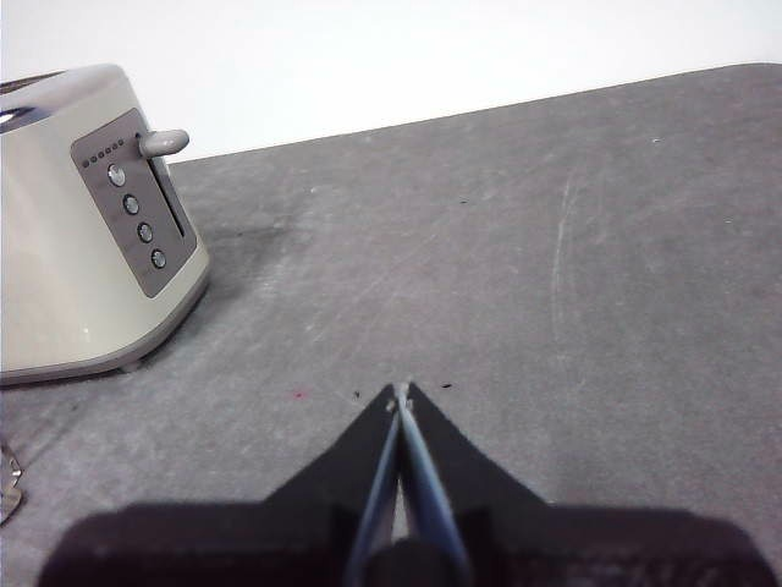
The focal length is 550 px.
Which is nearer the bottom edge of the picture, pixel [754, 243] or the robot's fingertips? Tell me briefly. The robot's fingertips are closer to the bottom edge than pixel [754, 243].
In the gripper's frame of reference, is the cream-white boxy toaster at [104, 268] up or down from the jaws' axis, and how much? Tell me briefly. Move 3.9cm down.
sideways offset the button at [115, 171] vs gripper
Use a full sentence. For the fingers to line up with the button at [115, 171], the hand should shift 18.0cm to the left.
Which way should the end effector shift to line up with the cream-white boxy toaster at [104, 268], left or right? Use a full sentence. Compared with the jaws, the cream-white boxy toaster at [104, 268] is off to the left.
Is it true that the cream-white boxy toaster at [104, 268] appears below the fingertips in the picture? No.
